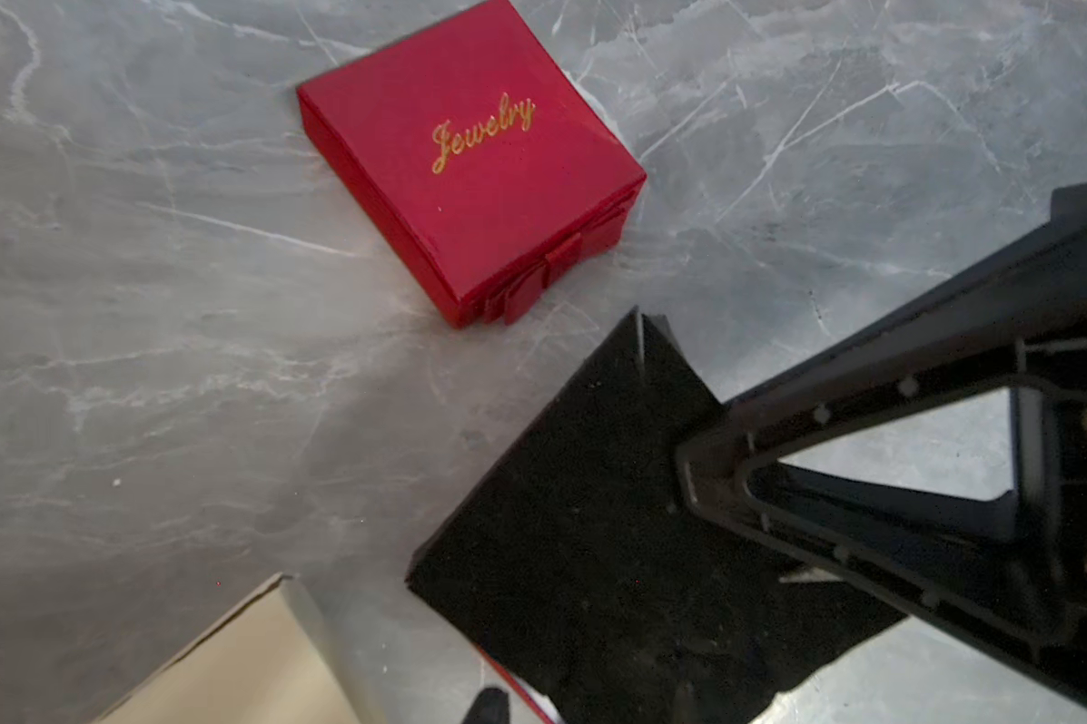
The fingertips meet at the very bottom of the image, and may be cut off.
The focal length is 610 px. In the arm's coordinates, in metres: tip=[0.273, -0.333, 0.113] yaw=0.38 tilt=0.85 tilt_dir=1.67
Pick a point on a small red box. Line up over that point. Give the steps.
Small red box: pixel (454, 129)
Going straight down, the gripper lands at: (536, 679)
Gap right in the image ≈ -0.026 m
Gap up in the image ≈ 0.155 m
Image right, in the arm's axes = (cos(yaw), sin(yaw)) = (cos(0.38), sin(0.38)) = (0.929, 0.371)
Image up, in the arm's axes = (-sin(yaw), cos(yaw)) = (-0.371, 0.929)
Move = gap right × image right + gap up × image up = -0.026 × (0.929, 0.371) + 0.155 × (-0.371, 0.929) = (-0.082, 0.134) m
New position = tip + move = (0.273, -0.333) + (-0.082, 0.134) = (0.191, -0.199) m
Distance to move = √((-0.082)² + 0.134²) = 0.157 m
Lined up already (within 0.02 m)? 0.157 ≥ 0.02, so no
